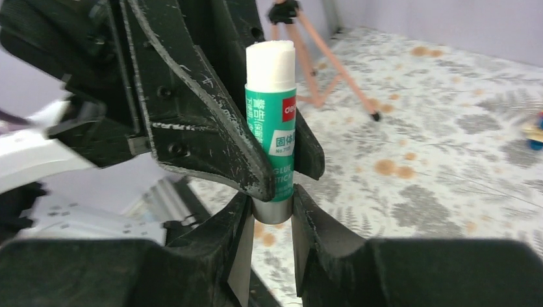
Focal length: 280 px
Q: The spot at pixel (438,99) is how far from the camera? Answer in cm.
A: Roughly 61.9 cm.
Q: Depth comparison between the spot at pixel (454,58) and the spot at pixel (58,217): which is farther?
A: The spot at pixel (454,58).
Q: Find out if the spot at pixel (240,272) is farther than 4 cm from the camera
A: Yes.
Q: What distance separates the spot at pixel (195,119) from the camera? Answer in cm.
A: Roughly 13.6 cm.
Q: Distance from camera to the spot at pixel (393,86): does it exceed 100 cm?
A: No.
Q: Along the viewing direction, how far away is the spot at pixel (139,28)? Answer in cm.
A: Roughly 13.1 cm.
